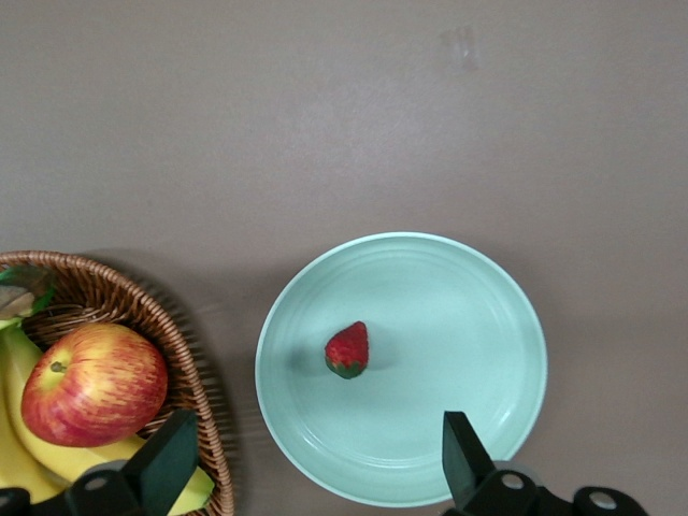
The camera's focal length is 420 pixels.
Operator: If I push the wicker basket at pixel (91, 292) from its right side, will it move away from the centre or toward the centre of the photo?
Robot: away from the centre
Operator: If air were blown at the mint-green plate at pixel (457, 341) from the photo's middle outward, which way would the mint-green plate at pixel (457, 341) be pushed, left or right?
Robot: right
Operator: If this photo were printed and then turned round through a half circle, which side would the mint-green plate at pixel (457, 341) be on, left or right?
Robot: left
